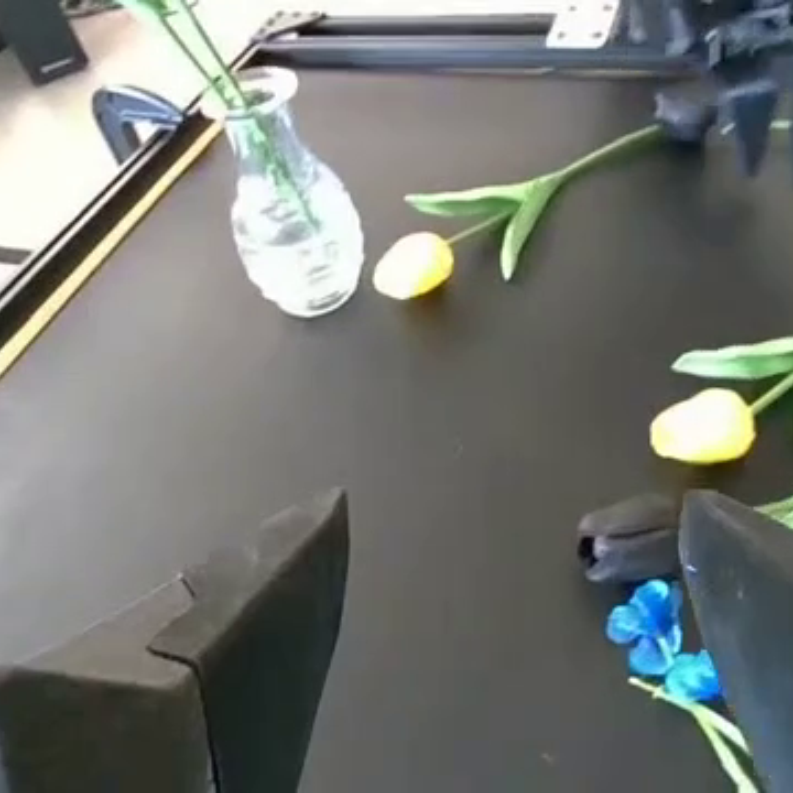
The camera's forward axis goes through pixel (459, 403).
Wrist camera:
Q1. what's the x/y/z offset of the bloom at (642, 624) from the fingertips in mm? camera axes: x right, y down, z forward
A1. (62, 68, 170)

